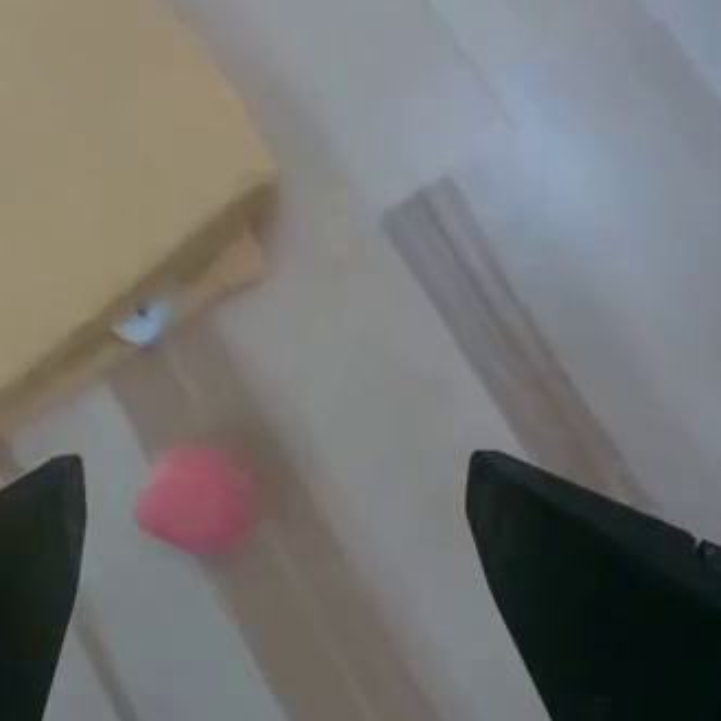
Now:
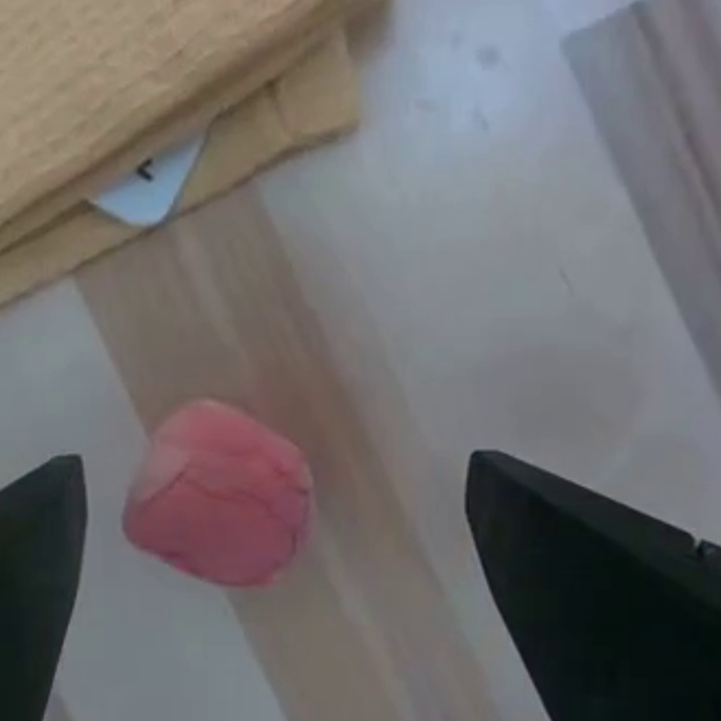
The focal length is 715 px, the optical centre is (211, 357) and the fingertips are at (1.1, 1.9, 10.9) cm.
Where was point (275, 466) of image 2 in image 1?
[231, 484]
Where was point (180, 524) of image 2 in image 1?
[165, 511]
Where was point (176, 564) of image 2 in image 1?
[166, 540]
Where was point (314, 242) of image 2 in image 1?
[245, 346]
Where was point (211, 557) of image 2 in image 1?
[184, 530]
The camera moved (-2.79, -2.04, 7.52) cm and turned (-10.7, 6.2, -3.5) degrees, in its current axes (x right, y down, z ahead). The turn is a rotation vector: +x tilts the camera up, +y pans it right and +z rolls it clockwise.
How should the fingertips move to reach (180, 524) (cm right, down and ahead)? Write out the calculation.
Same point in image 1: (165, 511)
Lens distortion: small
Corrected for the turn = (165, 511) rotated by (10.7, -6.2, 3.5) degrees = (83, 371)
Shift in y = 371 - 524 = -153 px
Pixels from centre = 371 - 357 = 14 px
Depth = (focal length · move down - pixels from centre · move ahead) / shift = (715 · (-2.04) - 14 · 7.52) / (-153) = (-1458.6 - 105.28) / (-153) = -1563.88 / (-153) = 10.2 cm
Right of the camera = (x - centre x) · depth / focal length = (180 - 211) · 10.2 / 715 = -0.4 cm
Down from the camera = (y - centre y) · depth / focal length = (524 - 357) · 10.2 / 715 = 2.4 cm
From the fingertips = (right, down, depth) - fingertips = (-0.4, 2.4, 10.2) - (1.1, 1.9, 10.9) = (-1.5, 0.5, -0.7) cm
Would closing now pinch that exact spot? yes
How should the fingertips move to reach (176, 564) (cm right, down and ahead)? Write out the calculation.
Same point in image 1: (166, 540)
Lens distortion: small
Corrected for the turn = (166, 540) rotated by (10.7, -6.2, 3.5) degrees = (83, 399)
Shift in y = 399 - 564 = -165 px
Pixels from centre = 399 - 357 = 42 px
Depth = (focal length · move down - pixels from centre · move ahead) / shift = (715 · (-2.04) - 42 · 7.52) / (-165) = (-1458.6 - 315.84) / (-165) = -1774.44 / (-165) = 10.8 cm
Right of the camera = (x - centre x) · depth / focal length = (176 - 211) · 10.8 / 715 = -0.5 cm
Down from the camera = (y - centre y) · depth / focal length = (564 - 357) · 10.8 / 715 = 3.1 cm
From the fingertips = (right, down, depth) - fingertips = (-0.5, 3.1, 10.8) - (1.1, 1.9, 10.9) = (-1.6, 1.2, -0.1) cm
Would closing now pinch that exact spot? maybe
